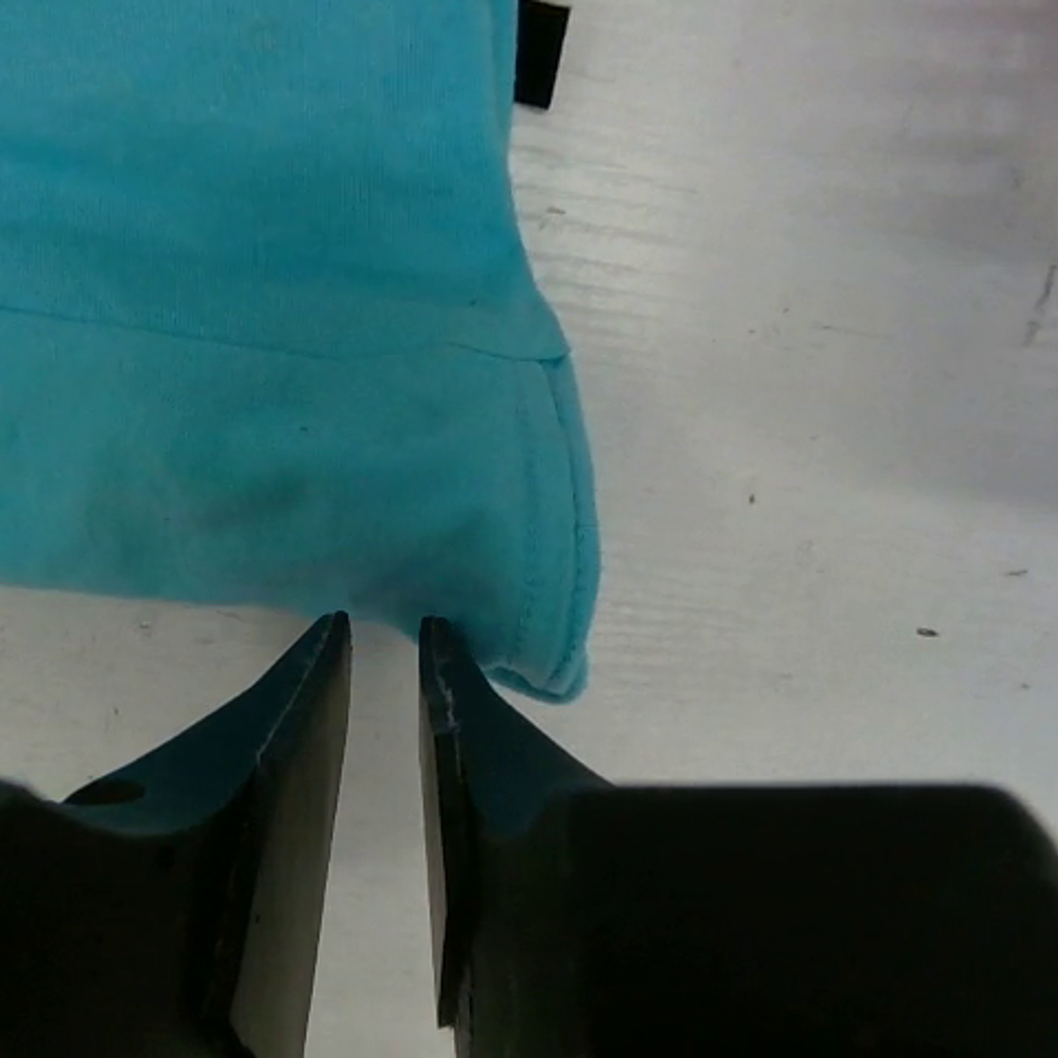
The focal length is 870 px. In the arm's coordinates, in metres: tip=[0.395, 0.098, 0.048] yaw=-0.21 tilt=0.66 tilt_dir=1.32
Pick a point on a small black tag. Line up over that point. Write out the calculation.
Small black tag: at (534, 82)
Going straight down, the gripper lands at: (383, 600)
Error right in the image: about 0.026 m
Error up in the image: about 0.094 m
Image right, in the arm's axes = (cos(yaw), sin(yaw)) = (cos(-0.21), sin(-0.21)) = (0.978, -0.208)
Image up, in the arm's axes = (-sin(yaw), cos(yaw)) = (0.208, 0.978)
Move = error right * image right + error up * image up = 0.026 * (0.978, -0.208) + 0.094 * (0.208, 0.978) = (0.045, 0.087) m
New position = tip + move = (0.395, 0.098) + (0.045, 0.087) = (0.440, 0.185) m
Distance to move = sqrt(0.045^2 + 0.087^2) = 0.098 m
Lined up before the move (within 0.02 m)? 0.098 >= 0.02, so no
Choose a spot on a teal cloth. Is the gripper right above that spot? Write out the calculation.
Teal cloth: at (142, 298)
Going straight down, the gripper lands at: (383, 600)
Error right in the image: about -0.044 m
Error up in the image: about 0.056 m
Image right, in the arm's axes = (cos(yaw), sin(yaw)) = (cos(-0.21), sin(-0.21)) = (0.978, -0.208)
Image up, in the arm's axes = (-sin(yaw), cos(yaw)) = (0.208, 0.978)
Move = error right * image right + error up * image up = -0.044 * (0.978, -0.208) + 0.056 * (0.208, 0.978) = (-0.031, 0.064) m
New position = tip + move = (0.395, 0.098) + (-0.031, 0.064) = (0.364, 0.162) m
Distance to move = sqrt((-0.031)^2 + 0.064^2) = 0.071 m
Lined up (within 0.02 m)? 0.071 >= 0.02, so no
